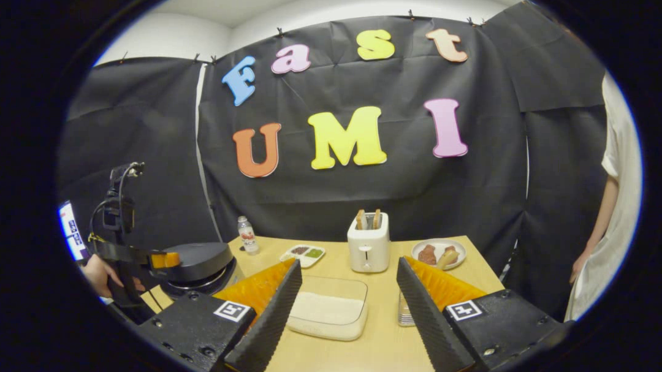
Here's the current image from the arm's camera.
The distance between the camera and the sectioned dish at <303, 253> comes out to 74 cm.
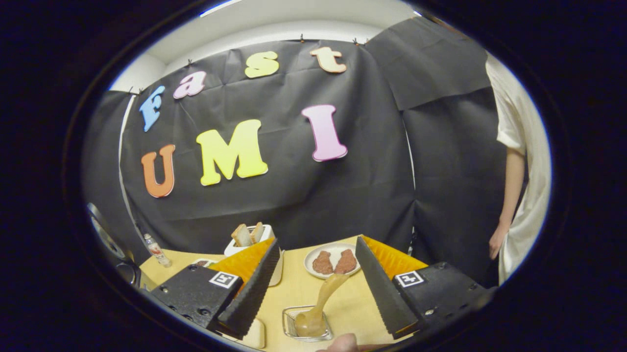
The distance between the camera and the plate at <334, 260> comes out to 45 cm.
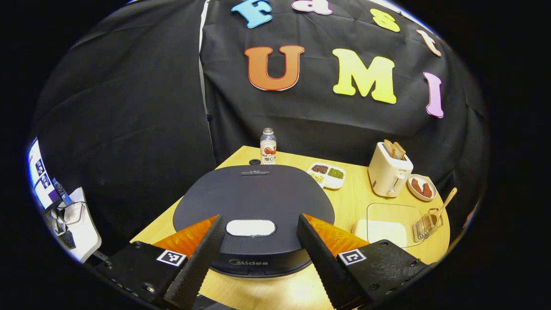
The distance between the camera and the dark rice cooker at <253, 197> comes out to 19 cm.
